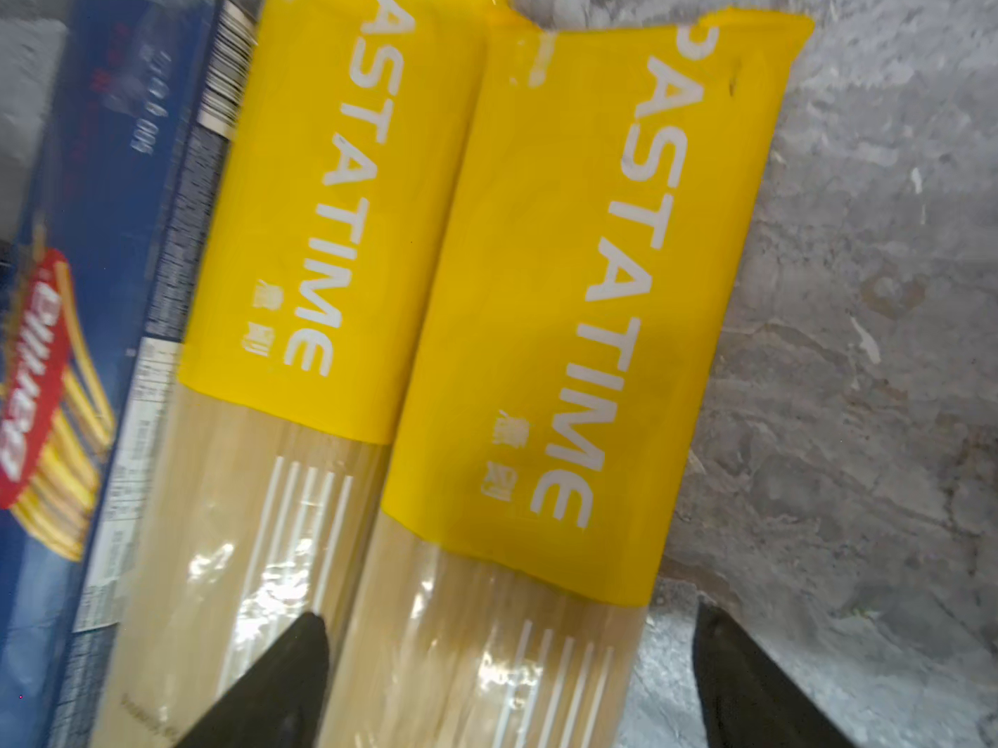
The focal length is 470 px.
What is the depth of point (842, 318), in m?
0.13
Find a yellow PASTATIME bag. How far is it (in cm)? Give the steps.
Location: (619, 143)
Endpoints: (413, 368), (689, 444)
Size in pixels = √((689 − 413)² + (444 − 368)²) = 286 px
Actual size ≈ 8.0 cm
Distance = focal length × actual size / size in pixels = 470 × 8.0 / 286 = 13.1 cm
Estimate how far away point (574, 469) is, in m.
0.12
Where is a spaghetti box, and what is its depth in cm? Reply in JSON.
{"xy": [150, 81], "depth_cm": 15.3}
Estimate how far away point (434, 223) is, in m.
0.15
